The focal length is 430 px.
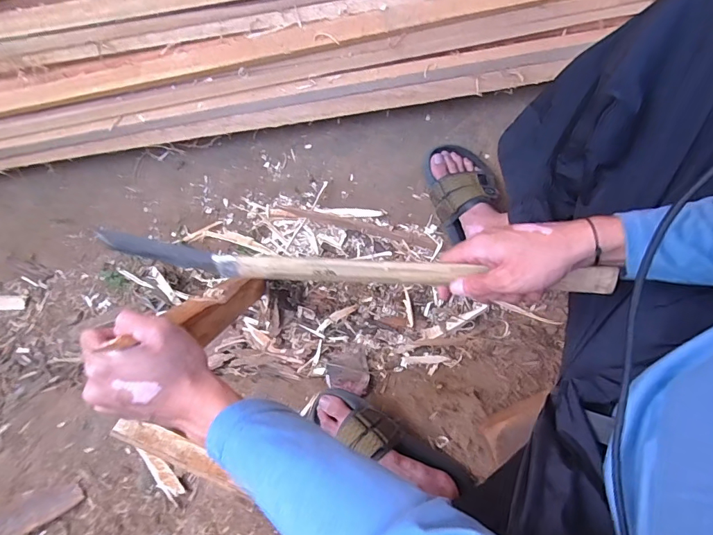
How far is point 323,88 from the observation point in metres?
0.66

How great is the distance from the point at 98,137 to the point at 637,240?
768 mm

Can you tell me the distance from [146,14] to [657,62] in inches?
24.40

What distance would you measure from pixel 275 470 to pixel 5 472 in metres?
0.72

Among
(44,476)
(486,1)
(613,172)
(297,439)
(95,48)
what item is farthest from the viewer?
(44,476)

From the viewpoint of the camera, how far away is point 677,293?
0.41m

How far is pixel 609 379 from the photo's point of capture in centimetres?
41.4

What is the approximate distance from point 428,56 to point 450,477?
609 millimetres

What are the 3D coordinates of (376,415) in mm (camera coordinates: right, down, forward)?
(30, 220, 638)

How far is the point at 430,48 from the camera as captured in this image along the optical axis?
0.63m

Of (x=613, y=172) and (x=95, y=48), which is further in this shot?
(x=95, y=48)

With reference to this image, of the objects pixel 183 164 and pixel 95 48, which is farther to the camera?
pixel 183 164

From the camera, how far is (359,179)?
0.80 m

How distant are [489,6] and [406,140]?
0.809 ft

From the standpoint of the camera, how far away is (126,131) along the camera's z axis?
27.67 inches

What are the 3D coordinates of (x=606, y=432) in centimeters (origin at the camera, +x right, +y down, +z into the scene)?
(22.3, 14.8, 38.4)

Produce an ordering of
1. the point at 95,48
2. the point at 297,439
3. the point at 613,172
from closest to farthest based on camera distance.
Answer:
1. the point at 297,439
2. the point at 613,172
3. the point at 95,48

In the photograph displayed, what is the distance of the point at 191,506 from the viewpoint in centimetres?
67.5

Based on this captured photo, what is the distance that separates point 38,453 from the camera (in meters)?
0.73

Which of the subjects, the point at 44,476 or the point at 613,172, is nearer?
the point at 613,172

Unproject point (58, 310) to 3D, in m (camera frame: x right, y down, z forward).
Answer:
(-0.598, 0.086, 0.865)

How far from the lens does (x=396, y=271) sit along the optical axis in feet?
1.51

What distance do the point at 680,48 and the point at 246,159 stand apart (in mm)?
653
